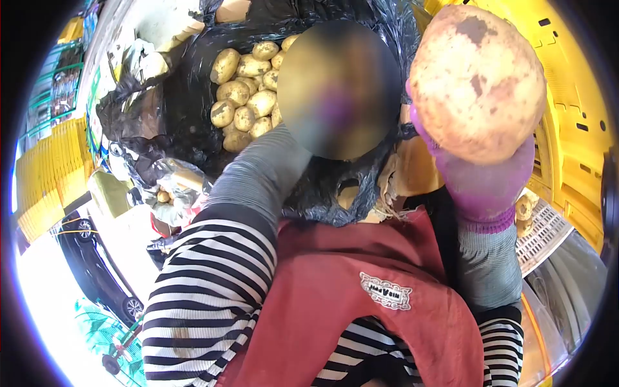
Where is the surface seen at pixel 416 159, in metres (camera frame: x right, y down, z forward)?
(0.136, -0.051, 0.241)

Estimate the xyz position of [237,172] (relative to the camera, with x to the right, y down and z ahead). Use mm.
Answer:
(-94, -30, 225)

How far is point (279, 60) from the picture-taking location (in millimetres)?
459

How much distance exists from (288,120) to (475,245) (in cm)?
48.8

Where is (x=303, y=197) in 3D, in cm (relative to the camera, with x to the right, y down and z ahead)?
(-2.2, 0.1, 34.6)

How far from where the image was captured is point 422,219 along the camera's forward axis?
32.0 centimetres

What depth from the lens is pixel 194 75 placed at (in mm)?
361

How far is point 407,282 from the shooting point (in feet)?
0.613

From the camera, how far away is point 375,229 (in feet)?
1.085

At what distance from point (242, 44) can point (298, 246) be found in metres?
0.530

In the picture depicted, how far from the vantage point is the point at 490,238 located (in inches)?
5.68

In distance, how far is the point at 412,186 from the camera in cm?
25.9

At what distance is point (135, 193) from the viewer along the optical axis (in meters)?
0.697

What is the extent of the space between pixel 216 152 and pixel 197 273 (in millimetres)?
399

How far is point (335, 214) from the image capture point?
313mm
